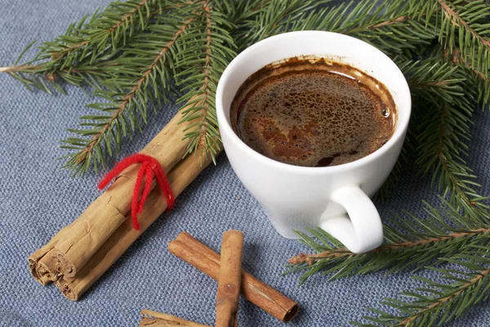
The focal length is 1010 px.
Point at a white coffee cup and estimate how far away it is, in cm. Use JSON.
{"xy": [317, 183], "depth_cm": 41.5}
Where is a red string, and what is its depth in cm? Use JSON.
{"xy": [149, 176], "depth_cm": 47.0}
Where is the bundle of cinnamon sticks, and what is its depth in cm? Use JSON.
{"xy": [113, 219], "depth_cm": 46.3}
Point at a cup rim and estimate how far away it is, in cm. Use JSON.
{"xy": [312, 169], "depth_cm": 40.9}
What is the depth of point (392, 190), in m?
0.490
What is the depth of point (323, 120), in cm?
45.3
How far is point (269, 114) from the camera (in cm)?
45.9
